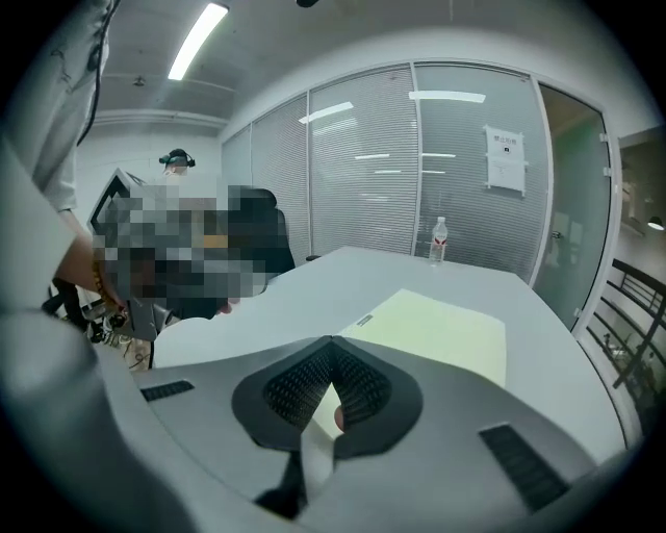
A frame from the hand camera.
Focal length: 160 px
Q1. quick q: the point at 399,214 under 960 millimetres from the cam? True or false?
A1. false

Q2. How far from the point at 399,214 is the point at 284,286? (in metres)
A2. approx. 1.090 metres

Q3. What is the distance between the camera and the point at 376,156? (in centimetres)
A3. approx. 114.1 centimetres

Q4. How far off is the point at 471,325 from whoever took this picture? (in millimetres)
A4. approx. 228 millimetres

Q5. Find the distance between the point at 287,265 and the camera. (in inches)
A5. approx. 44.5 inches

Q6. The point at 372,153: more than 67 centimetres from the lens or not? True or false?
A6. true

